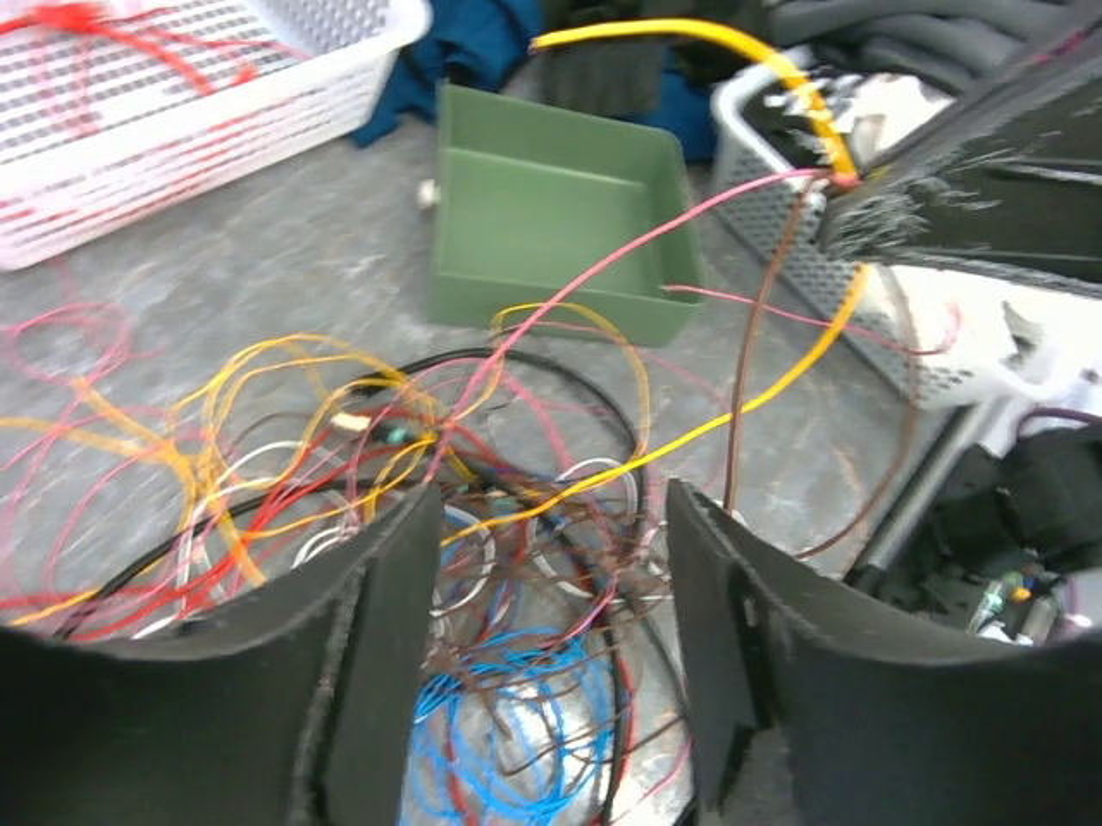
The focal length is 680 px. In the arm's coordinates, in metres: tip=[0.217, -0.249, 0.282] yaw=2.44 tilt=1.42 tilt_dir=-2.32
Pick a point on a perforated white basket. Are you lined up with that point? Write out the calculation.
Perforated white basket: pixel (109, 138)
Going straight down, the gripper lands at: (432, 684)
Error right in the image ≈ -0.203 m
Error up in the image ≈ 0.246 m
Image right, in the arm's axes = (cos(yaw), sin(yaw)) = (cos(2.44), sin(2.44)) = (-0.764, 0.645)
Image up, in the arm's axes = (-sin(yaw), cos(yaw)) = (-0.645, -0.764)
Move = error right × image right + error up × image up = -0.203 × (-0.764, 0.645) + 0.246 × (-0.645, -0.764) = (-0.004, -0.319) m
New position = tip + move = (0.217, -0.249) + (-0.004, -0.319) = (0.213, -0.568) m
Length of the move = √((-0.004)² + (-0.319)²) = 0.319 m
Lined up (within 0.02 m)? 0.319 ≥ 0.02, so no
